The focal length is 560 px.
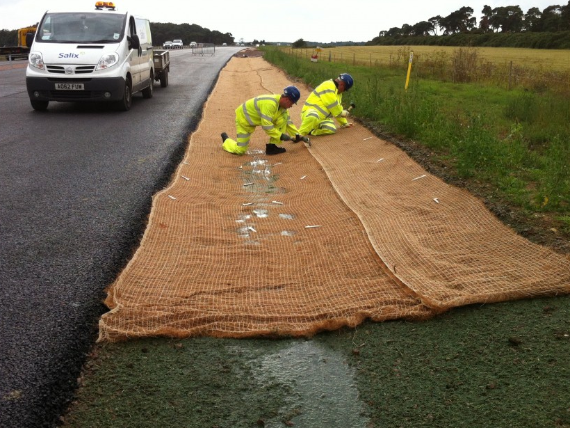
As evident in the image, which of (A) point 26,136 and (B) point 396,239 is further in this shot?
(A) point 26,136

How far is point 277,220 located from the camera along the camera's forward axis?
19.2ft

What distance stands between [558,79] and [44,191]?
630 inches

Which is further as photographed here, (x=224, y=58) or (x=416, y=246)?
(x=224, y=58)

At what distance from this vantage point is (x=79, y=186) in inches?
258

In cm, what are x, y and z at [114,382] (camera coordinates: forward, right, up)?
(295, -89, -88)

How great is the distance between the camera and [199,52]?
61488 mm

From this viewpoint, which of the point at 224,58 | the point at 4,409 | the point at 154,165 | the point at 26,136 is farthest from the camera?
the point at 224,58

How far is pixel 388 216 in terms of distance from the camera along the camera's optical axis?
5.58 metres

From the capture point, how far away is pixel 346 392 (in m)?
2.94

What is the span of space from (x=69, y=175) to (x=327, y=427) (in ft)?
17.8

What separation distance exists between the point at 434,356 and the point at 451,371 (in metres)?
0.16

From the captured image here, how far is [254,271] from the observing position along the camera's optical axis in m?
4.42

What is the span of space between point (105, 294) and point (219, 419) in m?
1.63

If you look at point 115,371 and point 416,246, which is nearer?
point 115,371

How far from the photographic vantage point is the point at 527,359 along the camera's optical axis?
10.3ft

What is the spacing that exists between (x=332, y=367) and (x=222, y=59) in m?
44.8

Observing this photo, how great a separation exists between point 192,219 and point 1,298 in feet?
7.21

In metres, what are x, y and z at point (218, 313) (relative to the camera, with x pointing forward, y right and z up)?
(3.63, -0.43, -0.64)

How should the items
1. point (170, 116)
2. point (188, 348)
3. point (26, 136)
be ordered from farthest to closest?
point (170, 116) > point (26, 136) > point (188, 348)

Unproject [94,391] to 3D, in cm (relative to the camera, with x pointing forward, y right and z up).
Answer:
(288, -97, -90)

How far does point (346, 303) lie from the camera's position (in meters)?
3.85

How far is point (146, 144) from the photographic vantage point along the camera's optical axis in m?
9.16
